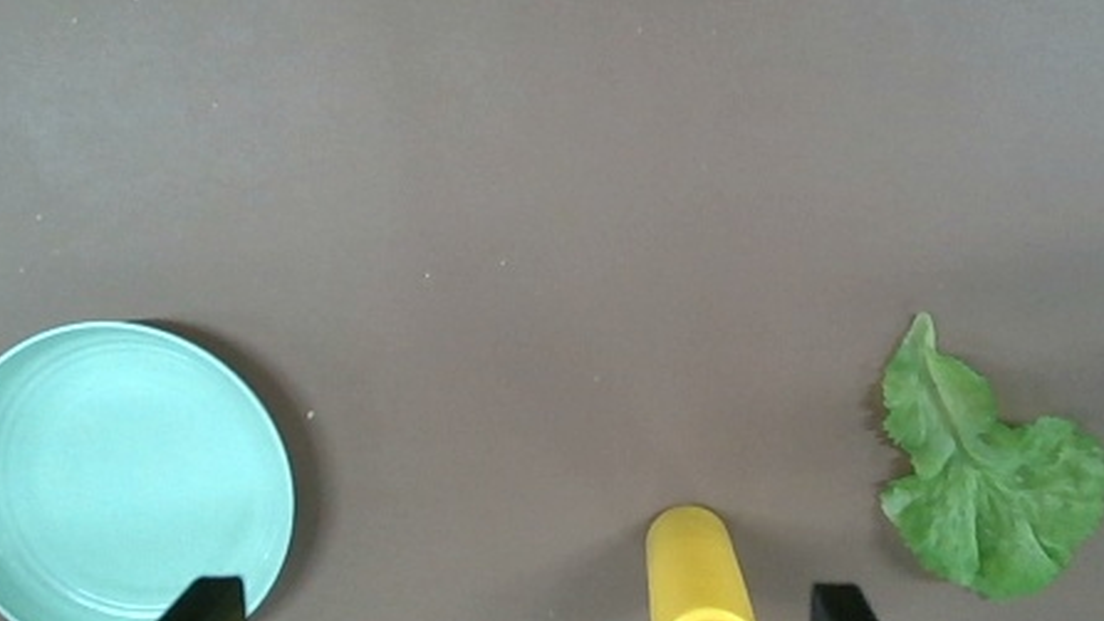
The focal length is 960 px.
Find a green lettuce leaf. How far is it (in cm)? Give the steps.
Position in the image: (998, 501)
Edges: (887, 412), (1072, 549)
Size in pixels = √((1072 − 887)² + (549 − 412)²) = 230 px
True size ≈ 13.5 cm
Depth = focal length × true size / size in pixels = 960 × 13.5 / 230 = 56.3 cm
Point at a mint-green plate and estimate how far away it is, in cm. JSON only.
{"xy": [117, 468], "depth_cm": 54.6}
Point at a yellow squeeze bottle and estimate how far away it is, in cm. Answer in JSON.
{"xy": [701, 617], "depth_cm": 41.8}
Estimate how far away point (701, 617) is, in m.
0.418
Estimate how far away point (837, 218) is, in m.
0.528
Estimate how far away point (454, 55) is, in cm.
52.2
